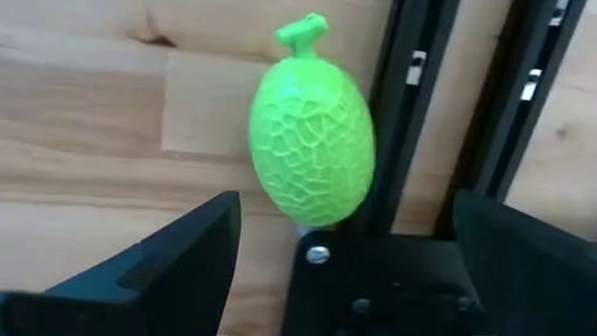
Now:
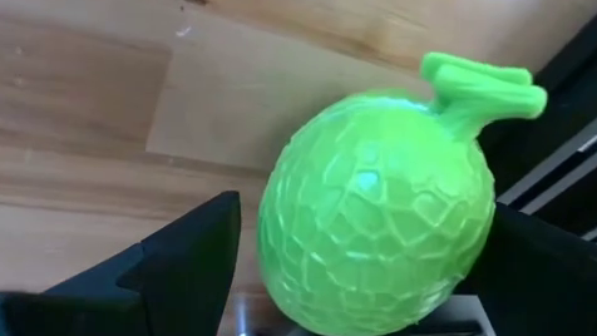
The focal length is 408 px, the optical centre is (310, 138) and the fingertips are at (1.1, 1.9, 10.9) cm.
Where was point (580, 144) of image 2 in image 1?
[404, 79]
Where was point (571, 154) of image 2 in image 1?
[404, 88]
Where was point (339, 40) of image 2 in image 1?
[248, 55]
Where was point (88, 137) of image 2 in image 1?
[127, 144]
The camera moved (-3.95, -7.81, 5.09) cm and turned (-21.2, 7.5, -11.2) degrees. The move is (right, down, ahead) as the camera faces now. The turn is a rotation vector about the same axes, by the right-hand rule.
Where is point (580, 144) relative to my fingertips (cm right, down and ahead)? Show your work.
Same point in image 1: (404, 79)
Lens distortion: small
Without the rotation = (404, 79) rotated by (21.2, -7.5, 11.2) degrees = (383, -70)
Shift in y = -70 − 144 = -214 px
Pixels from centre = -70 − 138 = -208 px
Depth = (focal length × move down − pixels from centre × move ahead) / shift = (408 × (-7.81) − (-208) × 5.09) / (-214) = (-3186.48 − (-1058.72)) / (-214) = -2127.76 / (-214) = 9.9 cm
Right of the camera = (x − centre x) × depth / focal length = (580 − 310) × 9.9 / 408 = 6.6 cm
Down from the camera = (y − centre y) × depth / focal length = (144 − 138) × 9.9 / 408 = 0.1 cm
Offset = (right, down, depth) − fingertips = (6.6, 0.1, 9.9) − (1.1, 1.9, 10.9) = (5.5, -1.8, -1.0) cm
If I closed now, would that point be between the fingertips? no
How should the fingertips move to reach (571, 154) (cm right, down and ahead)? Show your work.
Same point in image 1: (404, 88)
Lens distortion: small
Without the rotation = (404, 88) rotated by (21.2, -7.5, 11.2) degrees = (381, -59)
Shift in y = -59 − 154 = -213 px
Pixels from centre = -59 − 138 = -197 px
Depth = (focal length × move down − pixels from centre × move ahead) / shift = (408 × (-7.81) − (-197) × 5.09) / (-213) = (-3186.48 − (-1002.73)) / (-213) = -2183.75 / (-213) = 10.3 cm
Right of the camera = (x − centre x) × depth / focal length = (571 − 310) × 10.3 / 408 = 6.6 cm
Down from the camera = (y − centre y) × depth / focal length = (154 − 138) × 10.3 / 408 = 0.4 cm
Offset = (right, down, depth) − fingertips = (6.6, 0.4, 10.3) − (1.1, 1.9, 10.9) = (5.5, -1.5, -0.6) cm
If I closed now, would that point be between the fingertips? no
